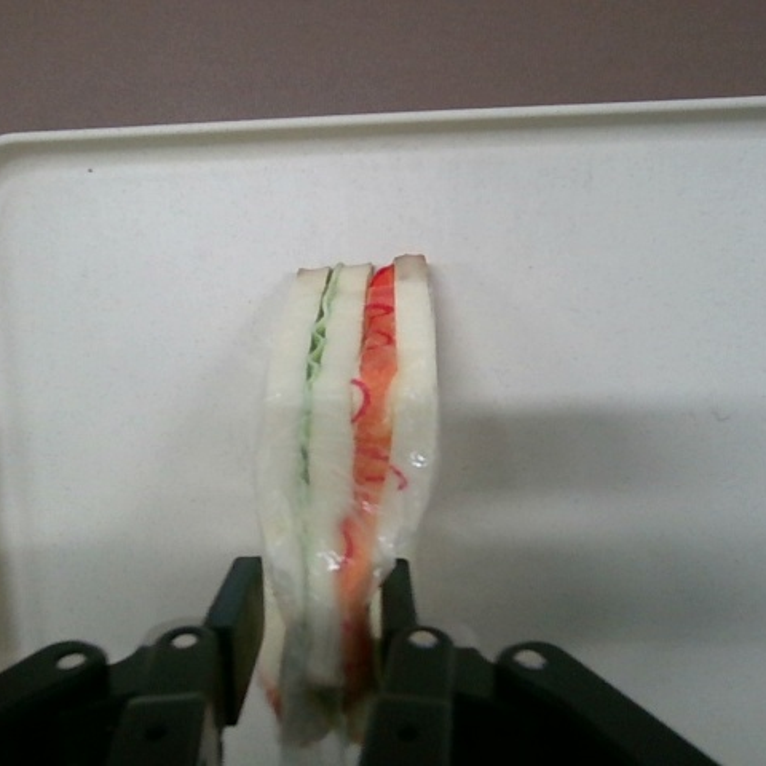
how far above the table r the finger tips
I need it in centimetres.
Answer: 7 cm.
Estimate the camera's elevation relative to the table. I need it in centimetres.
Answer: 22 cm.
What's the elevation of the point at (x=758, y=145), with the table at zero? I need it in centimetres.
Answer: 0 cm.
